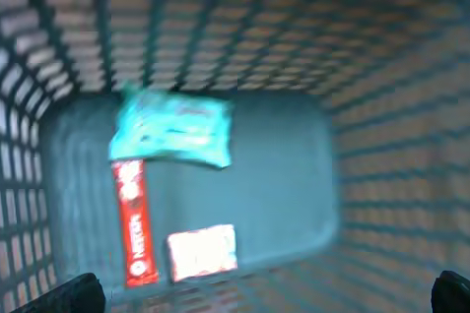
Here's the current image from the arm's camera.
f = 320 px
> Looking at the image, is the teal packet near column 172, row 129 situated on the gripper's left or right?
It's left for the teal packet near column 172, row 129.
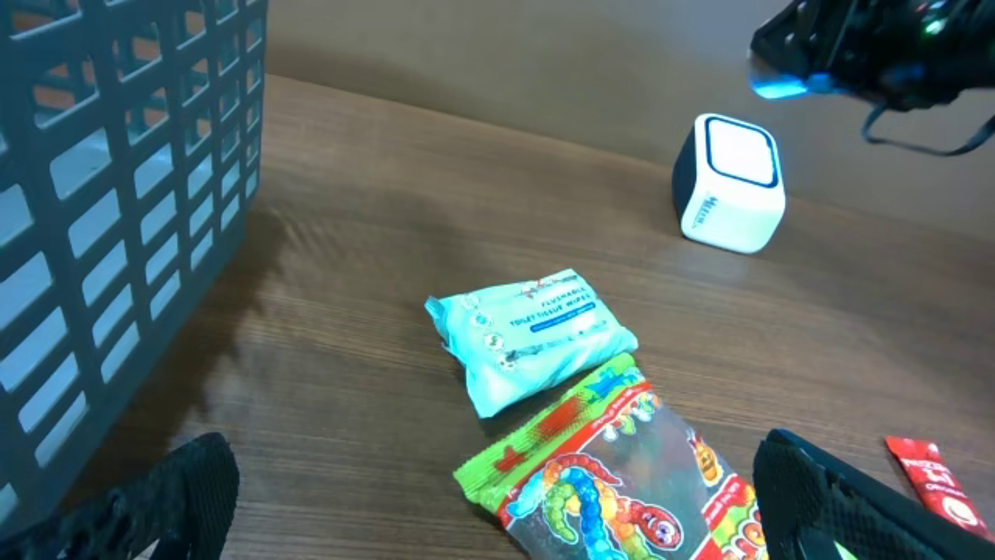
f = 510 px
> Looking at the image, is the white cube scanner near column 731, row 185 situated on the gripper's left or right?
It's right for the white cube scanner near column 731, row 185.
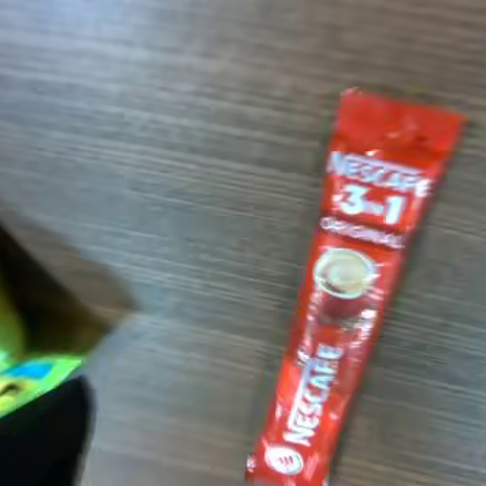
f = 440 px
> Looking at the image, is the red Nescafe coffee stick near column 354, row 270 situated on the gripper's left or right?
It's right for the red Nescafe coffee stick near column 354, row 270.
